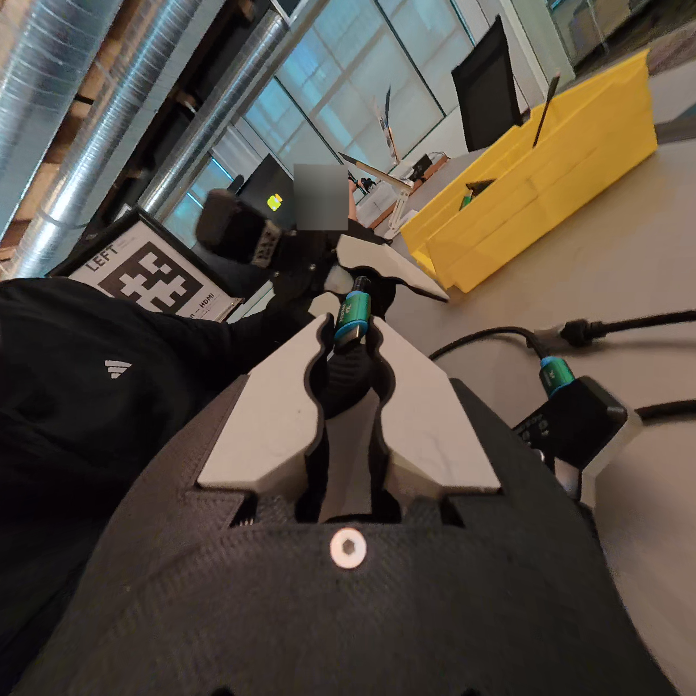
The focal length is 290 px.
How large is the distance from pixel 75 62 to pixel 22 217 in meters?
2.069

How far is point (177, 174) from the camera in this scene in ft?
13.471

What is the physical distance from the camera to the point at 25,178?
95.76 inches

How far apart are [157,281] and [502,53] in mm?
1546

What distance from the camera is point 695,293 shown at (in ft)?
0.672

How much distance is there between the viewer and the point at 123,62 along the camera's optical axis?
2.444 metres

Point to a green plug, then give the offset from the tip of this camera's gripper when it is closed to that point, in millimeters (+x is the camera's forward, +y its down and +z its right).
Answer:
[555,376], offset (34, 33, 132)

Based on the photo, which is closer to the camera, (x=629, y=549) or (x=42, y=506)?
(x=629, y=549)

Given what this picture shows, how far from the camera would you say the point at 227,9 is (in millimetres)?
3157

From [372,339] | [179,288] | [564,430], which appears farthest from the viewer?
[179,288]

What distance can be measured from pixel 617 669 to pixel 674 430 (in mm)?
190

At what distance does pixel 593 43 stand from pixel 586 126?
5480mm

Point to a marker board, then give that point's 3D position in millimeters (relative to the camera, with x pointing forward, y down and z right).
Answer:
[150, 278], at (700, -166, -472)

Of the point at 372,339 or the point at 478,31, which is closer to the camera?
the point at 372,339

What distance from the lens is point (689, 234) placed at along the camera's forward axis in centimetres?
24.1

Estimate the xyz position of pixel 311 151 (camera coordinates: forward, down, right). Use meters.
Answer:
(4.598, -3.091, -0.579)

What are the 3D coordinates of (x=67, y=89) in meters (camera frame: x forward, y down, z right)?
(2.138, -1.892, -2.051)

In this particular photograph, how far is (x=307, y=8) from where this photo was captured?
10.897 ft

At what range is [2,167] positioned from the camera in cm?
222.6
